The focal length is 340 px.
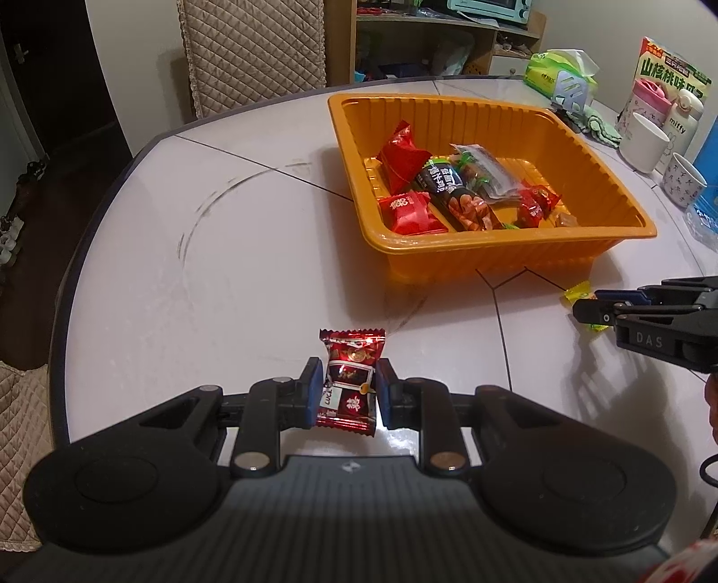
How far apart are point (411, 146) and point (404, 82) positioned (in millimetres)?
298

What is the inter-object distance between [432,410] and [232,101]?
1.074m

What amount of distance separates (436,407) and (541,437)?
3.1 cm

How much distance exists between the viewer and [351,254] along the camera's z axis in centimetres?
26.4

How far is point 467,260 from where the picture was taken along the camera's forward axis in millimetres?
226

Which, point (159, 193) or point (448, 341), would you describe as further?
point (159, 193)

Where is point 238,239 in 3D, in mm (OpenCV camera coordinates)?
(-95, -37, 271)

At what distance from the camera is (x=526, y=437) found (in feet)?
0.204

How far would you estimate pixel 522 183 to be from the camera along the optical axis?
314 mm

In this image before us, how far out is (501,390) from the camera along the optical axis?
0.089 m

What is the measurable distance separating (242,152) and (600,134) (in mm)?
591

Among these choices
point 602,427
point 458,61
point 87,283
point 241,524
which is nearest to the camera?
point 241,524

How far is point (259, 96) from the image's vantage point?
0.913 m

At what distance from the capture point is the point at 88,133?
1.873 meters

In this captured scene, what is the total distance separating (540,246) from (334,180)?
20.1 cm

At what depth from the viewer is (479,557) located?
0.113 ft

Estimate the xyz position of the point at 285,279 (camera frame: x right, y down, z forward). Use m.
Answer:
(-0.049, -0.003, 0.249)

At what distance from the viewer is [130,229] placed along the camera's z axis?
0.279 metres

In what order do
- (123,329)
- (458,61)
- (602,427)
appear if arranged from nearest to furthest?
(602,427)
(123,329)
(458,61)

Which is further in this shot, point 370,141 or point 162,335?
point 370,141

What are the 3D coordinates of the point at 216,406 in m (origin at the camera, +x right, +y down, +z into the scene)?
(-0.039, 0.035, 0.086)

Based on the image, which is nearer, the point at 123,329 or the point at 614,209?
the point at 123,329

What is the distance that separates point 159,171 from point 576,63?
76.7 cm
